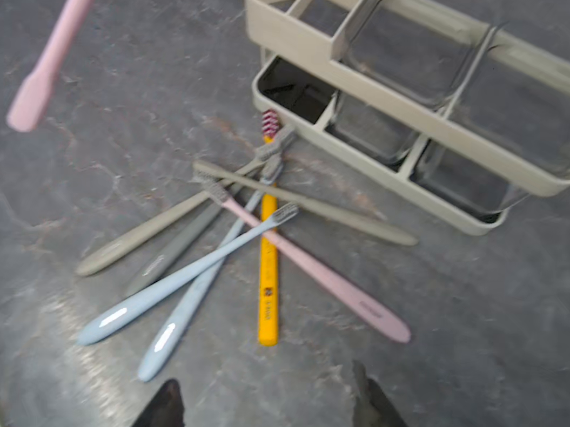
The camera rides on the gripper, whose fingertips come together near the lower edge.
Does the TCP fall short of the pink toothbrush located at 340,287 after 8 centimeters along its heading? yes
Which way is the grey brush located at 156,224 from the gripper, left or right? left
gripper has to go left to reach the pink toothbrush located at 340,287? no
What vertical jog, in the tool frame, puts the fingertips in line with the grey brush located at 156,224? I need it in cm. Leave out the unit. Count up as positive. -6.2
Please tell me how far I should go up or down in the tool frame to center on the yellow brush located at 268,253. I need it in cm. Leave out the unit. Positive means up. -7.5
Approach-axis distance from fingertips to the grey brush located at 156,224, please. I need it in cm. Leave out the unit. 19.1
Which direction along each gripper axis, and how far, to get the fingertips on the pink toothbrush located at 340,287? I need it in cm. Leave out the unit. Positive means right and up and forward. [5.5, -9.2, 15.5]
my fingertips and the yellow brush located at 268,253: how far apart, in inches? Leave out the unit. 7.3
